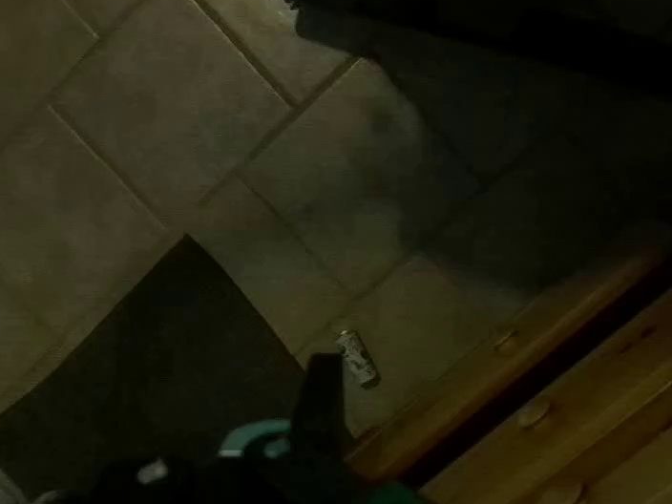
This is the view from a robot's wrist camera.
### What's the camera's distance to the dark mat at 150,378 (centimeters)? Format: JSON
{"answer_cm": 130.0}

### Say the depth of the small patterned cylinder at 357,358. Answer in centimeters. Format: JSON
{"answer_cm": 122.2}

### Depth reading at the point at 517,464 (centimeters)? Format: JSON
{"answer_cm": 68.4}

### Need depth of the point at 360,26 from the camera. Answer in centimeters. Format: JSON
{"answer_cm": 115.5}

